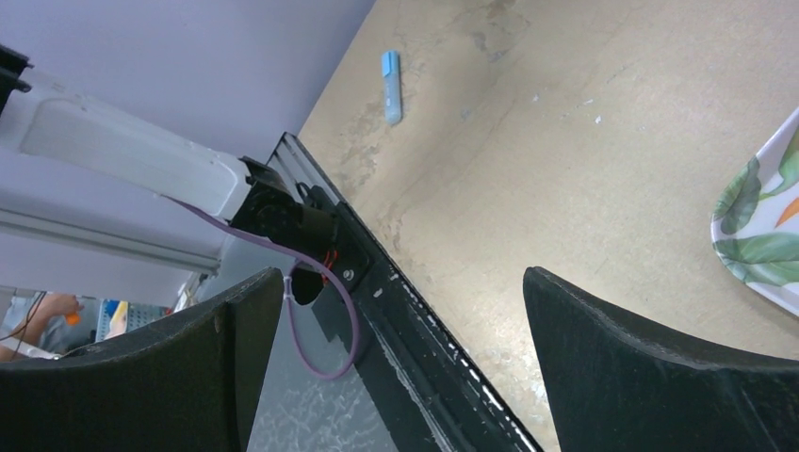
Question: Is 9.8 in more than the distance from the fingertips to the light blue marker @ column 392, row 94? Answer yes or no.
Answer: No

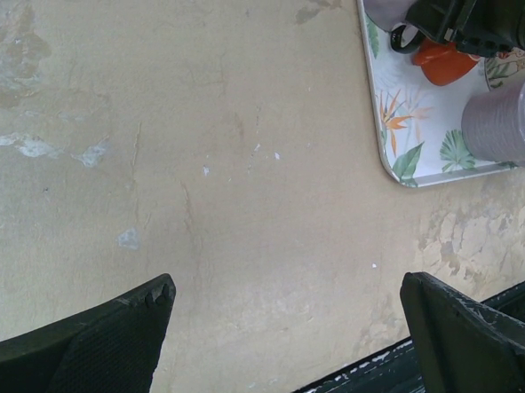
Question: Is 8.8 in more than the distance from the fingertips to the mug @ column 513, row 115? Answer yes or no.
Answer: No

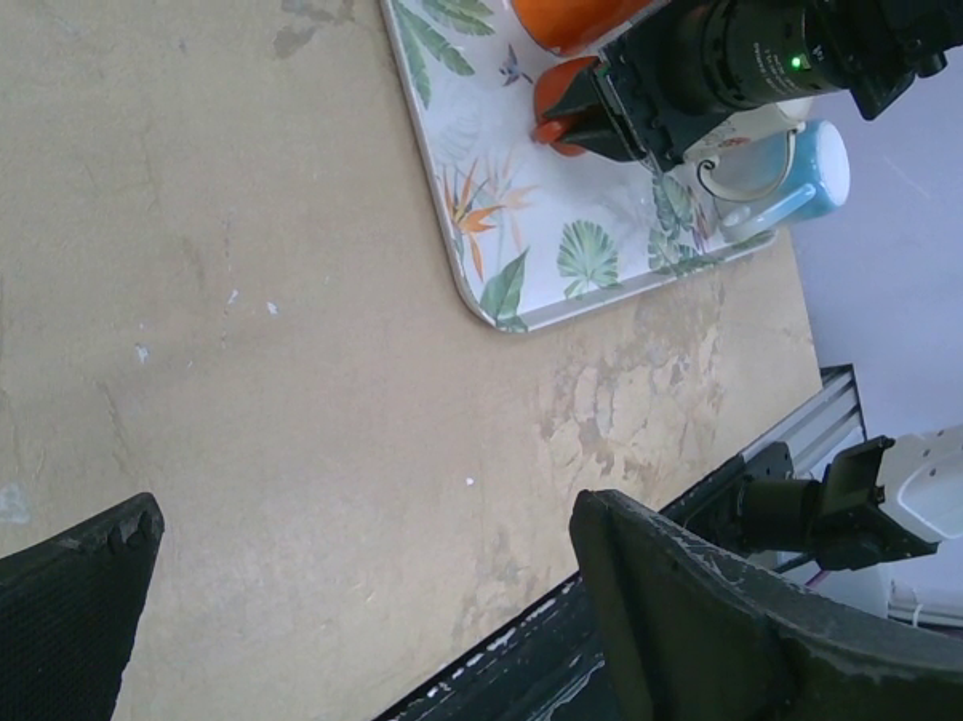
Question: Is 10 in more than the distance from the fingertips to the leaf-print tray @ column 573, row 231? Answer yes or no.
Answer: No

